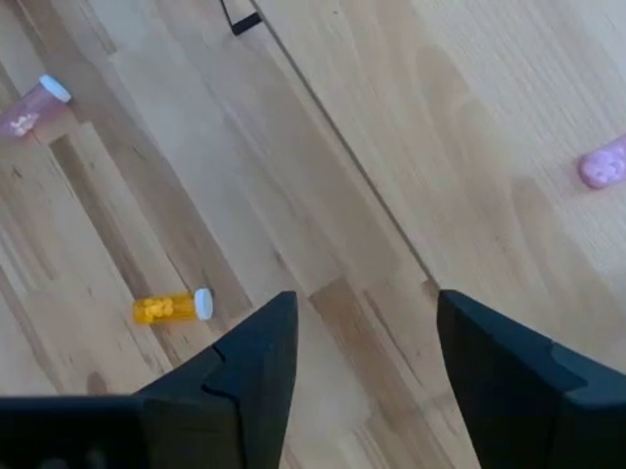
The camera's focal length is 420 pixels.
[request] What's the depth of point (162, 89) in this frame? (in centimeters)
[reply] Approximately 40.8 cm.
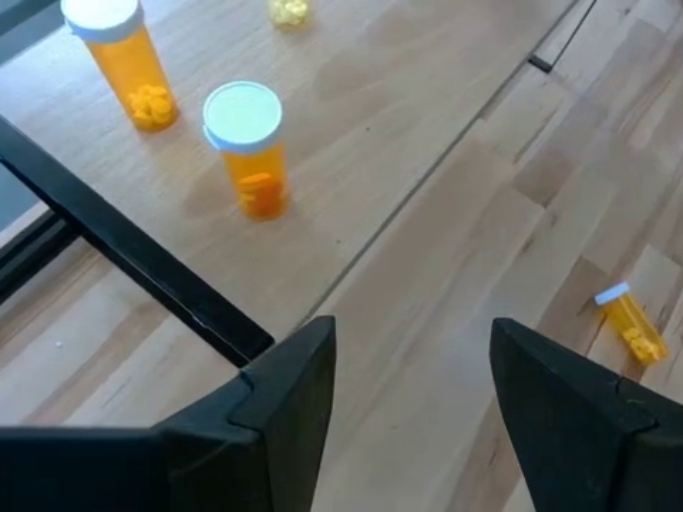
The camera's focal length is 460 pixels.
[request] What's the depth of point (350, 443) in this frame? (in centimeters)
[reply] Approximately 31.1 cm.
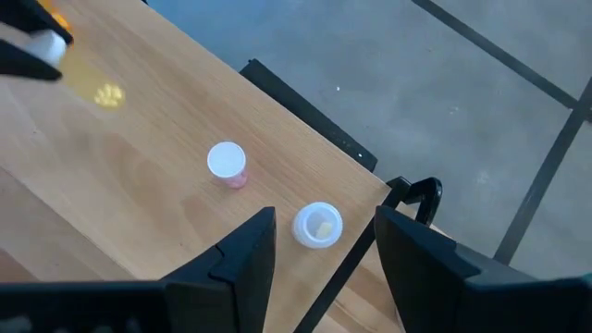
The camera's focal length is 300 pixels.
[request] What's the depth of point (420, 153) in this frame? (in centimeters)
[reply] Approximately 135.0 cm.
